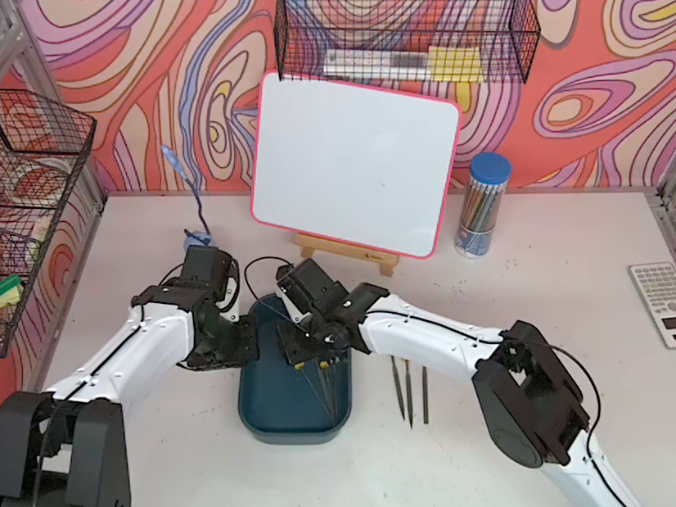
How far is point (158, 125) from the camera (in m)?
1.143
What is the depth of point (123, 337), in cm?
57.6
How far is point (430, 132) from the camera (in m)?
0.981
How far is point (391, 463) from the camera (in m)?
0.887
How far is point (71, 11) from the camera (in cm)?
95.7
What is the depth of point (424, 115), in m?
0.957
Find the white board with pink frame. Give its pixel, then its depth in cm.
(380, 178), 102.0 cm
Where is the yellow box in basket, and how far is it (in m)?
(444, 70), 0.844 m
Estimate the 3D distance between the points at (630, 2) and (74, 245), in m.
1.095
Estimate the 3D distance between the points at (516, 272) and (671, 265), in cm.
27.7
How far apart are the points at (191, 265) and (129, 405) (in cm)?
24.7
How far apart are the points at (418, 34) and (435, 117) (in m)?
0.159
